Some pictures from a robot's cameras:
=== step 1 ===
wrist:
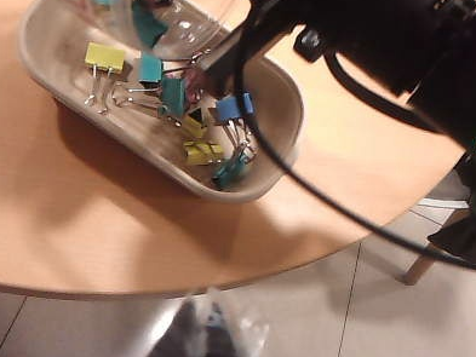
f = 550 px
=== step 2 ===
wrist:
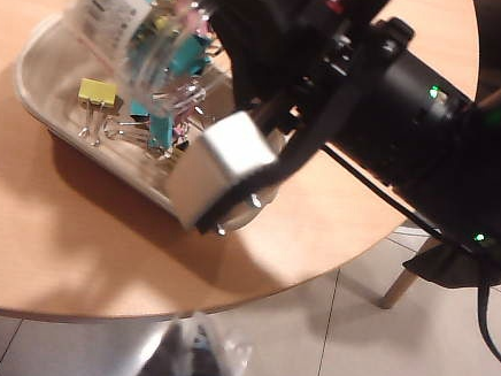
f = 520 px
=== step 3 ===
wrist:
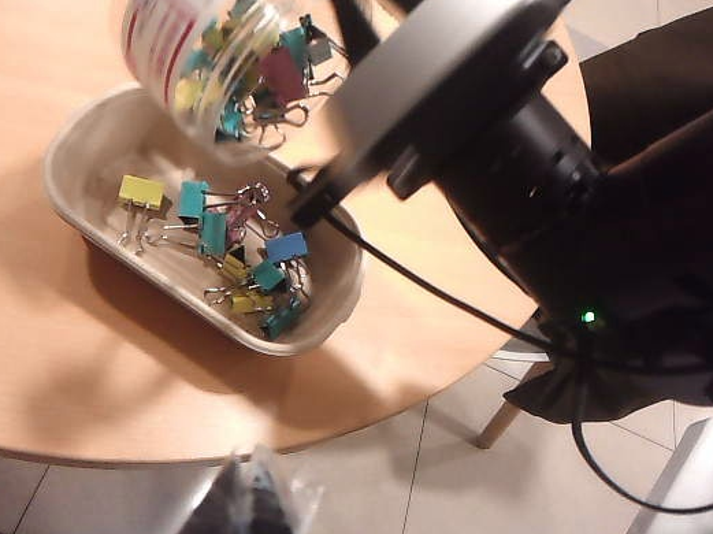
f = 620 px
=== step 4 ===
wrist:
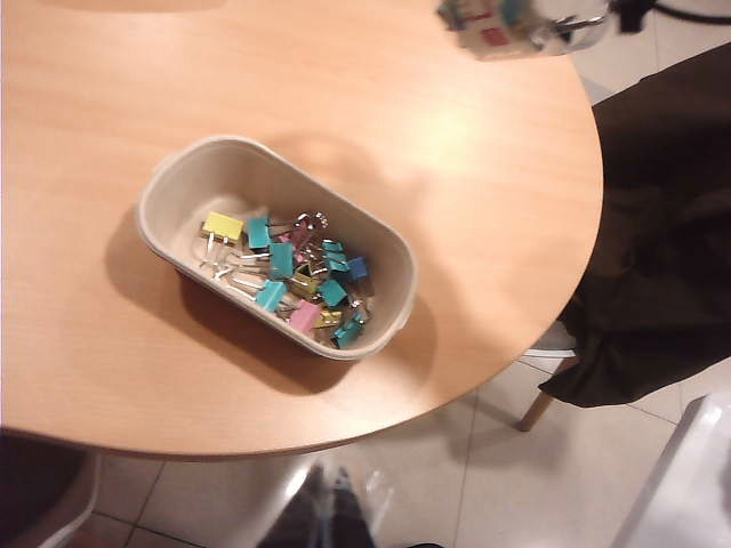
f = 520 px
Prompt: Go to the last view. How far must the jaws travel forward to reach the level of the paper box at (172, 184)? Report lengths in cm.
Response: 26.8 centimetres

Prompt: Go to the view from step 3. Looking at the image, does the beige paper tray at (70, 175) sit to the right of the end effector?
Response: no

